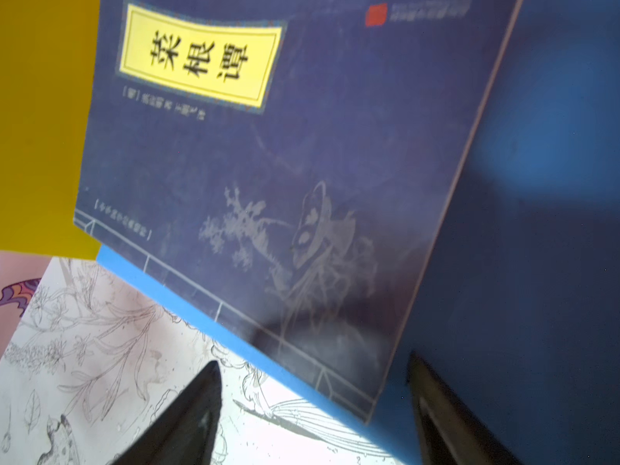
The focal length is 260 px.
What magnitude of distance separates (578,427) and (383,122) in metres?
0.11

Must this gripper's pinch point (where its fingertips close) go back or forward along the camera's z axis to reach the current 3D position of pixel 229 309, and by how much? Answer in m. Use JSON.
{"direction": "forward", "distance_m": 0.021}

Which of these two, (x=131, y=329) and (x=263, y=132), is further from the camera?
(x=131, y=329)

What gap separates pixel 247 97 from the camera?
108mm

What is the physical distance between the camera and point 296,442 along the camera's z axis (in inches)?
9.60

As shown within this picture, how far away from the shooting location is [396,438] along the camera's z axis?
9.6 cm

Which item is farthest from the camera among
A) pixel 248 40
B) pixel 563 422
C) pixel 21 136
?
pixel 21 136

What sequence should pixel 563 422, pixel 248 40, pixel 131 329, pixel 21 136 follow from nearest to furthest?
pixel 563 422 → pixel 248 40 → pixel 21 136 → pixel 131 329

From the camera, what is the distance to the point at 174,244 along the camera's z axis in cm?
12.7

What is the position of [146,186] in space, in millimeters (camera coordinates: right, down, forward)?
(-82, -22, 132)

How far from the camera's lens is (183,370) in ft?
0.99

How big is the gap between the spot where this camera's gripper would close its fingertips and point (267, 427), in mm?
209

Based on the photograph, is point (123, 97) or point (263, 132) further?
point (123, 97)

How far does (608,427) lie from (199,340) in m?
0.32

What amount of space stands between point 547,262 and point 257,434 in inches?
10.85

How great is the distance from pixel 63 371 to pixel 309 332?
0.45 meters

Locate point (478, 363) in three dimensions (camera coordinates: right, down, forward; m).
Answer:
(0.059, 0.043, 0.092)

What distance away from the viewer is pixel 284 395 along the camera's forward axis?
257mm

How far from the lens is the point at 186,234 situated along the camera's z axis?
0.406 ft

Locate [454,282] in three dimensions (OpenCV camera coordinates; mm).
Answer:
(55, 18, 99)

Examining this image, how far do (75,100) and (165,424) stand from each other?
159 mm

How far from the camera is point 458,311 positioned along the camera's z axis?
97mm

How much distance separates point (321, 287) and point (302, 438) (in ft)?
0.70

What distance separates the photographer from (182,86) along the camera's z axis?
0.399 ft

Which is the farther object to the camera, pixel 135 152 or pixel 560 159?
pixel 135 152

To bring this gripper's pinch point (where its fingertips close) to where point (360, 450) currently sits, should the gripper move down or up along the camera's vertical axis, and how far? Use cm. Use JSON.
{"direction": "down", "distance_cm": 12.5}

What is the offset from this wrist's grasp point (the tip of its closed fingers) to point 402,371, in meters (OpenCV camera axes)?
(0.035, 0.001, 0.004)
